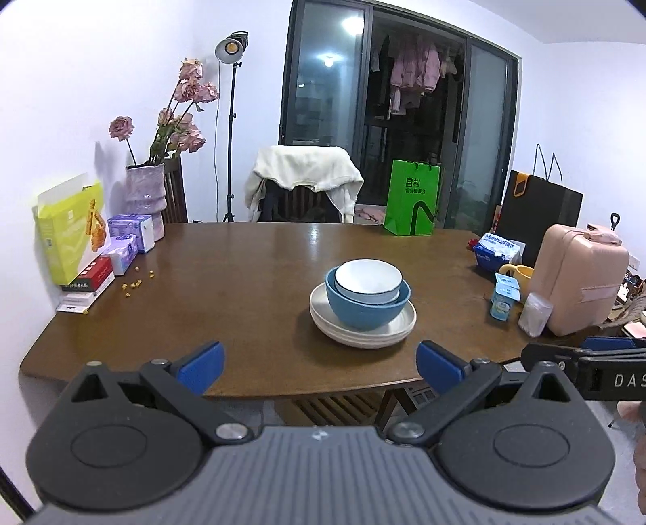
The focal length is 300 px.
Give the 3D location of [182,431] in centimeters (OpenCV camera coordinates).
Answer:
(-3.1, 3.6, 5.5)

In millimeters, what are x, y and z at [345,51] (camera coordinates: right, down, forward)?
(200, -1790, 2020)

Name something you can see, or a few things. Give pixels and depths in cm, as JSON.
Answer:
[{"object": "white bowl", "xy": [368, 281], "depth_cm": 50.7}, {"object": "blue bowl", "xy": [365, 309], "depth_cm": 47.0}]

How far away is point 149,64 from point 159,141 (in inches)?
19.41

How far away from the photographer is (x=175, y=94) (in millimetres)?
631

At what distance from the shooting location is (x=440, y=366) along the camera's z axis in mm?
107

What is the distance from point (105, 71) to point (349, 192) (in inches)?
59.73

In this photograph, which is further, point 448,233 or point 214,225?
point 448,233

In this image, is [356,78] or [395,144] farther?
[395,144]

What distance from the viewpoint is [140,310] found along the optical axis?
1.755ft

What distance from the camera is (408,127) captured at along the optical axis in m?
3.92

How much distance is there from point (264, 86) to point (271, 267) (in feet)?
5.97

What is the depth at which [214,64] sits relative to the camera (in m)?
1.64

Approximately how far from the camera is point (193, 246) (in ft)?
2.77

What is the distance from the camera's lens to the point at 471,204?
9.402 ft

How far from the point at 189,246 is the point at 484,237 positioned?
90.8cm

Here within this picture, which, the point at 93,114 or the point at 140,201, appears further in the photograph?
the point at 140,201

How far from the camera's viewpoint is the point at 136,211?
77.7 centimetres
